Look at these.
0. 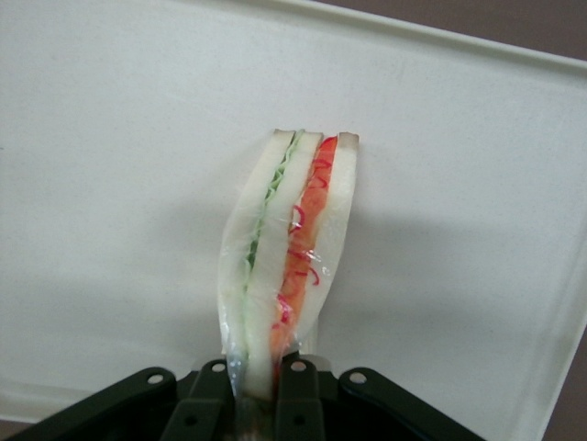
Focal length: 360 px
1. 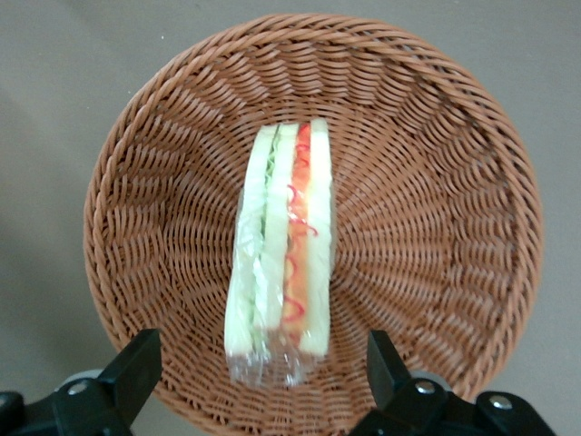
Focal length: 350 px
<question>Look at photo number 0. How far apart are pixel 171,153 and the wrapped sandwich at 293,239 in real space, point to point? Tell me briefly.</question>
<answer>10.7 centimeters or so.</answer>
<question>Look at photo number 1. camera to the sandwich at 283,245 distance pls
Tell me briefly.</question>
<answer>Approximately 17.8 centimeters.</answer>
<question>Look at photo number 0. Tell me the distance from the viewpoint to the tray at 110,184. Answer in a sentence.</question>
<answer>That's 20.0 centimeters.</answer>
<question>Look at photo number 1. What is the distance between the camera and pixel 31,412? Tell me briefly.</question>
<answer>10.1 centimeters.</answer>
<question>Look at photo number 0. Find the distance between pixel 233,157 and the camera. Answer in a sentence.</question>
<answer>Its depth is about 19.8 centimeters.</answer>
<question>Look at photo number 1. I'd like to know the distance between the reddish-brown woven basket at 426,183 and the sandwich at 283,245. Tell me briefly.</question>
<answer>roughly 13.3 centimeters</answer>
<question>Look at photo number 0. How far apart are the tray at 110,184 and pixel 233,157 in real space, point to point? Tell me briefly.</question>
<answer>Roughly 7.1 centimeters in a straight line.</answer>
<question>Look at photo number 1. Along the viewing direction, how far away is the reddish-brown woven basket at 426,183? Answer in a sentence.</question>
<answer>The depth is 25.4 centimeters.</answer>
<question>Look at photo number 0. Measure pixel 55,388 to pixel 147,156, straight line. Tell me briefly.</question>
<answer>~16.3 centimeters</answer>
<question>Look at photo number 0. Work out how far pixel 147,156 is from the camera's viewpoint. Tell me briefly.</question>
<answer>Roughly 19.7 centimeters from the viewpoint.</answer>
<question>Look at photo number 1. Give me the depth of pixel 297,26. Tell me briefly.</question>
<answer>Maybe 20.3 centimeters.</answer>
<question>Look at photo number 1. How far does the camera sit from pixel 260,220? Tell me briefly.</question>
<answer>Depth: 18.9 centimeters.</answer>
